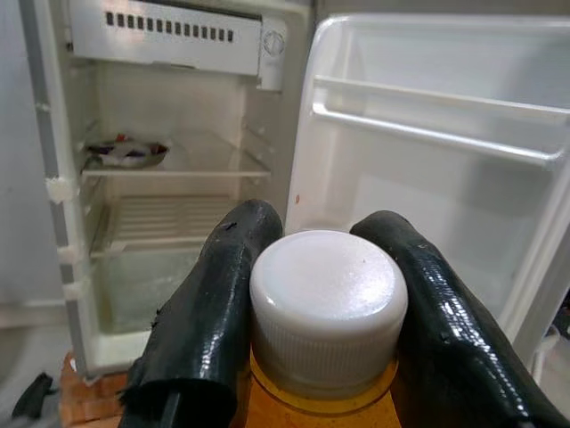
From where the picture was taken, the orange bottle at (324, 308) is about 5.9 cm away.
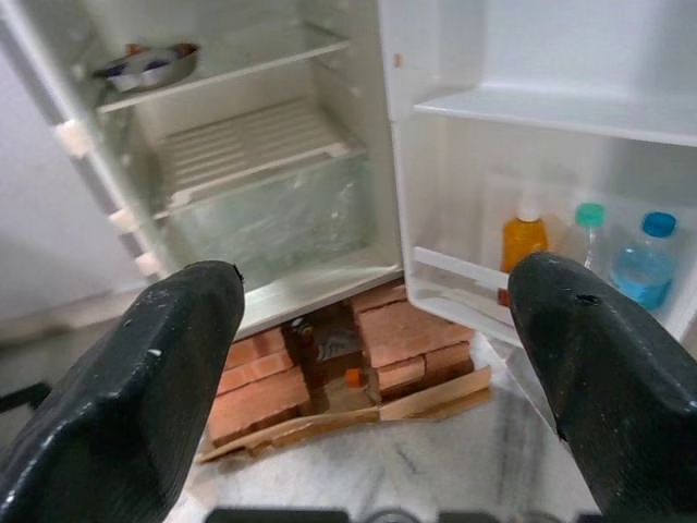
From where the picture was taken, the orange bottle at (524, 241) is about 57.5 cm away.
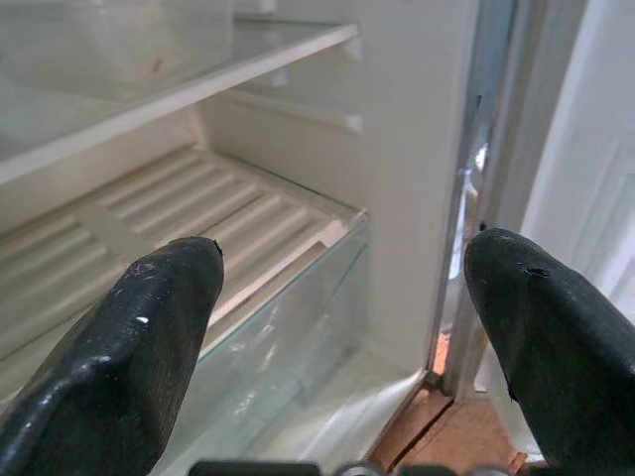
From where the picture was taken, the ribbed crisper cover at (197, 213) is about 37.6 cm away.
